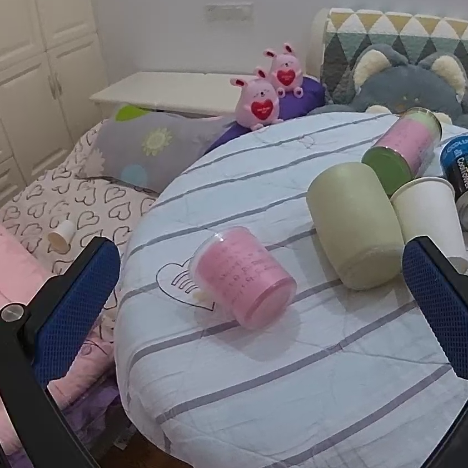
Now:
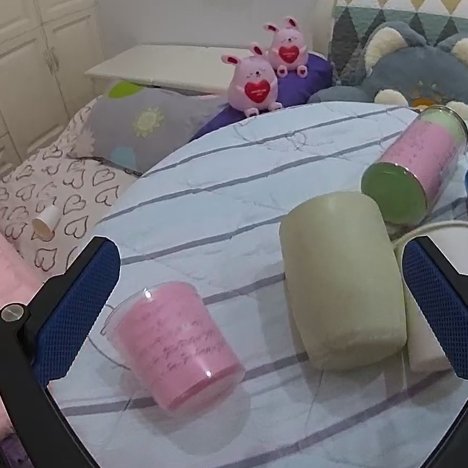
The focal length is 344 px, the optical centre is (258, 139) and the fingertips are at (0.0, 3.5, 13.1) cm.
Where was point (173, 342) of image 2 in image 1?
[247, 263]
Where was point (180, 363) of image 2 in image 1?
[254, 276]
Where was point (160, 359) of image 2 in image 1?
[240, 275]
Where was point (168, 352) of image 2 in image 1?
[245, 270]
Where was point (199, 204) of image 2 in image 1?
[236, 189]
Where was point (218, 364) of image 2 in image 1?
[279, 276]
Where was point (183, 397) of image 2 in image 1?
[256, 303]
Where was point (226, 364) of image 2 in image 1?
[284, 276]
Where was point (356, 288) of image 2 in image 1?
[367, 219]
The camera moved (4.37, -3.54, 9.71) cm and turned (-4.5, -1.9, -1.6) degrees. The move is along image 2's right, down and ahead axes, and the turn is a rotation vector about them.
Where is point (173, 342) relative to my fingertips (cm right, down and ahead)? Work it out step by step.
In image 1: (247, 263)
Lens distortion: too large to triangulate
Depth: about 15.8 cm
Right of the camera: about -4.6 cm
Down from the camera: about 10.9 cm
From the fingertips = (right, down, depth) - fingertips = (-4.6, 10.9, 15.8) - (0.0, 3.5, 13.1) = (-4.6, 7.4, 2.7) cm
Between the fingers? no
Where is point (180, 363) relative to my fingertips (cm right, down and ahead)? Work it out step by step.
In image 1: (254, 276)
Lens distortion: too large to triangulate
Depth: about 14.9 cm
Right of the camera: about -4.1 cm
Down from the camera: about 11.7 cm
From the fingertips = (right, down, depth) - fingertips = (-4.1, 11.7, 14.9) - (0.0, 3.5, 13.1) = (-4.1, 8.2, 1.8) cm
Between the fingers? no
